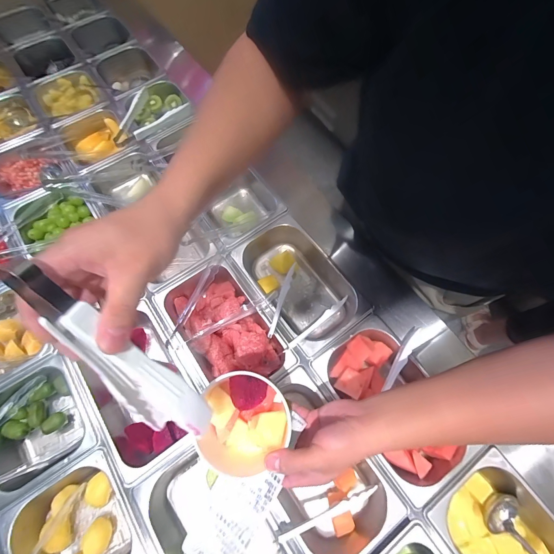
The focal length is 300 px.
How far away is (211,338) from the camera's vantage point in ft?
1.77

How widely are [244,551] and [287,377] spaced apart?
0.23m

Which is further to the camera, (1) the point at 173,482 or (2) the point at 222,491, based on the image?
(1) the point at 173,482

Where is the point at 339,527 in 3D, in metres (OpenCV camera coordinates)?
(0.095, 0.382, 0.461)

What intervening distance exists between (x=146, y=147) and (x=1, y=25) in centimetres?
62.4

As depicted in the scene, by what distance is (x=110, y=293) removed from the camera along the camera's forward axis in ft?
0.69

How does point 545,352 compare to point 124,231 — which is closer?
point 124,231

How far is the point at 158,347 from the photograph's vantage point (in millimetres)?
543

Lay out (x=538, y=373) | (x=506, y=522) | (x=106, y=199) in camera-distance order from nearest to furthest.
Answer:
(x=538, y=373)
(x=506, y=522)
(x=106, y=199)

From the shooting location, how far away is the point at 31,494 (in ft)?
1.36

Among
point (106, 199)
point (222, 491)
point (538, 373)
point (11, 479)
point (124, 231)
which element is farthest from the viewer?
point (106, 199)

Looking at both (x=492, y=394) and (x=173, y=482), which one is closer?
(x=492, y=394)

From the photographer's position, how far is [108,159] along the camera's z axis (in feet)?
2.17

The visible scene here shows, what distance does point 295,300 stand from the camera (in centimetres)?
61.4

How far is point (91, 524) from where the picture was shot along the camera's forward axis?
1.452ft

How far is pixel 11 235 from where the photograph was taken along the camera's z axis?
57.4cm

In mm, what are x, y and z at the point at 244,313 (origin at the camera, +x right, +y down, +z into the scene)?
(-57, 64, 526)

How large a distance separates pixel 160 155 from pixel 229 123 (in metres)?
0.43

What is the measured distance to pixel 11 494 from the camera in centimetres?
41.5

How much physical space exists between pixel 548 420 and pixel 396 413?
0.13 meters

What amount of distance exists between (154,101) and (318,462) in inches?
34.18

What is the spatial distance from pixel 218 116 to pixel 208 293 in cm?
35.3

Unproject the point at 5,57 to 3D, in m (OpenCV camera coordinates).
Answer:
(-0.700, -0.566, 0.782)
